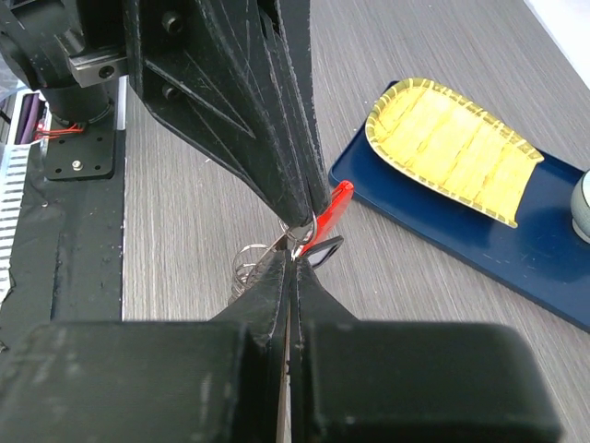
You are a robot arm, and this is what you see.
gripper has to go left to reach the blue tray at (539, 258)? No.
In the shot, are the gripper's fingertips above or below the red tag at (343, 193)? Below.
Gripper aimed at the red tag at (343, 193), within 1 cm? No.
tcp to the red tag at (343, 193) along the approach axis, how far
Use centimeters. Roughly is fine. 4 cm.
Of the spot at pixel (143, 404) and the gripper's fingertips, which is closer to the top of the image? The gripper's fingertips.
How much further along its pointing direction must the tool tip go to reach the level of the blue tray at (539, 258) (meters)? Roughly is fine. 0.15 m.
